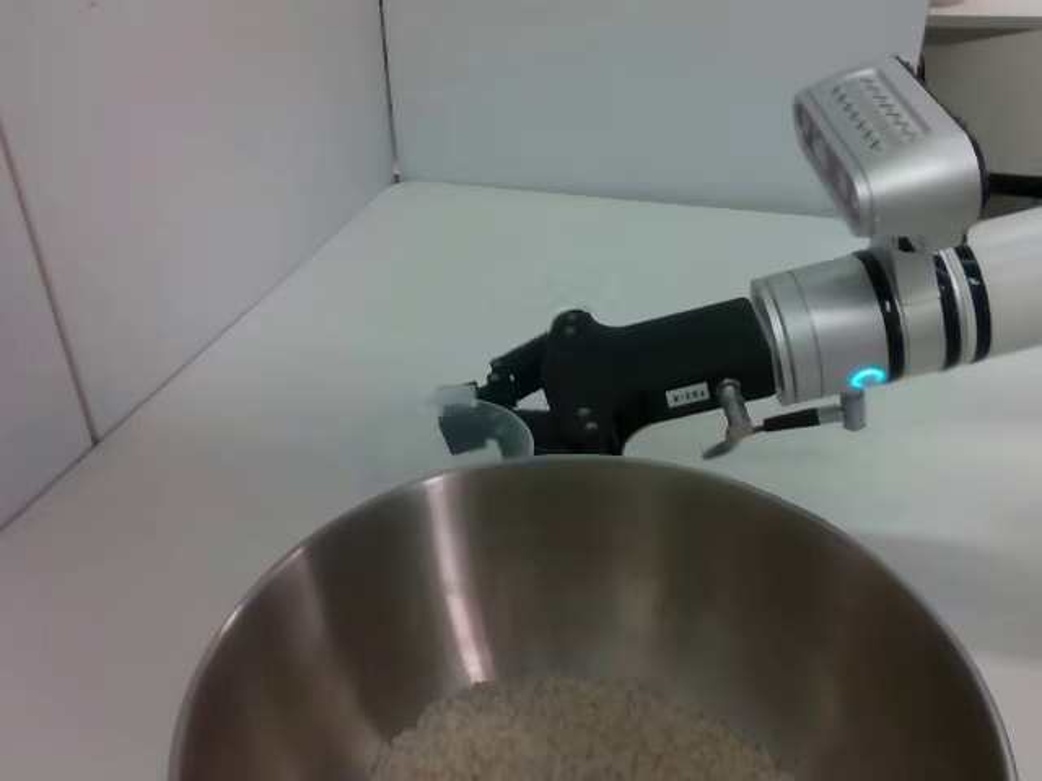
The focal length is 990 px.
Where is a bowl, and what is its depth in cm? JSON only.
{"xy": [681, 581], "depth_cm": 37.3}
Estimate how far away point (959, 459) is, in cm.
50.2
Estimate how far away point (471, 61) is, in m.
0.779
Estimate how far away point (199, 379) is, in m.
0.586
